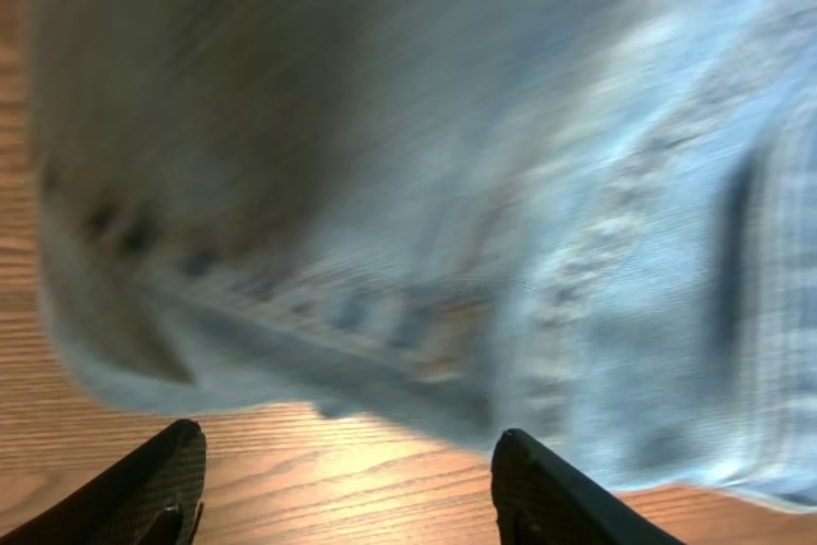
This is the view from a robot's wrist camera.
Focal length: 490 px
To face the jeans @ (450, 217) head-on, the hand should translate 3.1cm right and 2.0cm up.
Measured along the approach axis, the fingertips are short of the jeans @ (450, 217) by 7.7cm.
